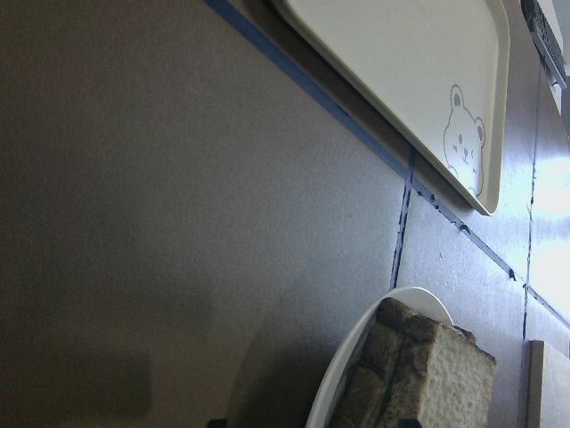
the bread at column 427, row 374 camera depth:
7.9 inches
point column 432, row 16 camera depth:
14.4 inches
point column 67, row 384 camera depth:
5.5 inches
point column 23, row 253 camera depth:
5.1 inches
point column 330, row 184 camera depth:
9.9 inches
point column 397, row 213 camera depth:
12.3 inches
